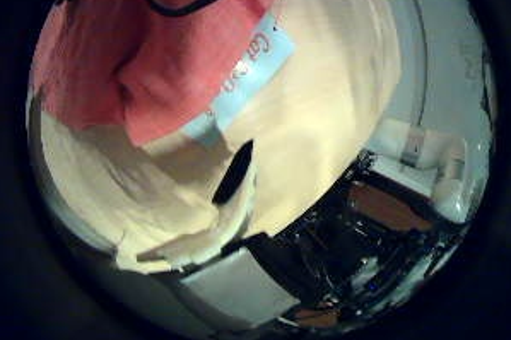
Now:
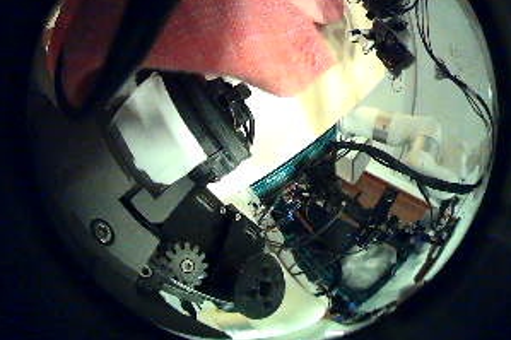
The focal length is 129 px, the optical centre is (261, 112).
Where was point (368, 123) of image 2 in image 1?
[396, 142]
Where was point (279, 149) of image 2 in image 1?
[284, 216]
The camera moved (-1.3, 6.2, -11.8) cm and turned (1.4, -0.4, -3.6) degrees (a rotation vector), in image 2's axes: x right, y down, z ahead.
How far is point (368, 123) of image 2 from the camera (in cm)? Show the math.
Match in image 1: (396, 142)
Lens distortion: too large to triangulate
Depth by eye ≈ 30.4 cm
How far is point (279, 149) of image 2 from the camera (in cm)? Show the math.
Match in image 1: (284, 216)
Lens distortion: too large to triangulate
Depth by eye ≈ 24.7 cm
